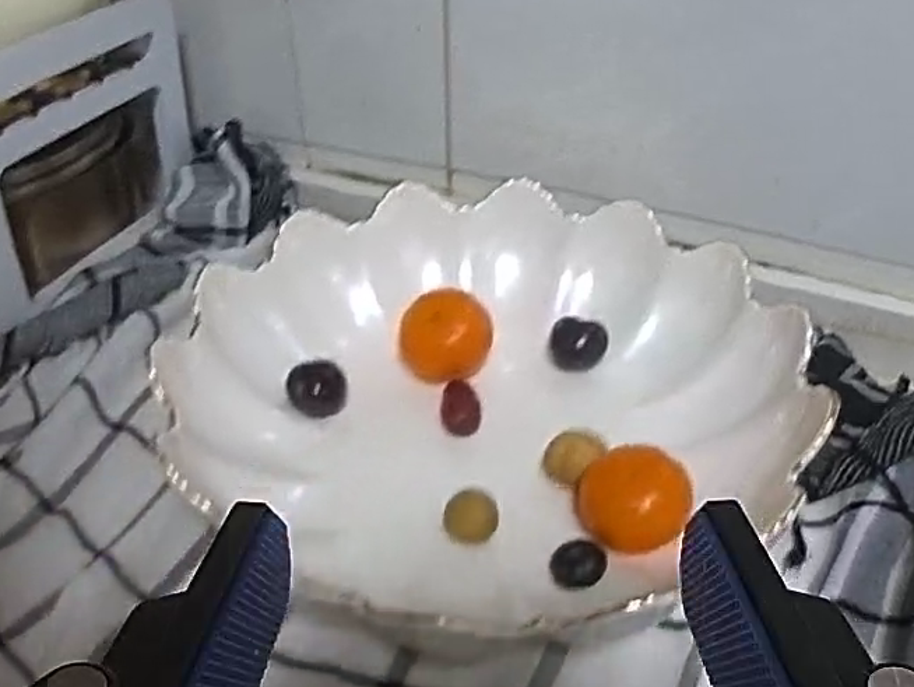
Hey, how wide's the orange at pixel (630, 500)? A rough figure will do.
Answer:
Approx. 0.05 m
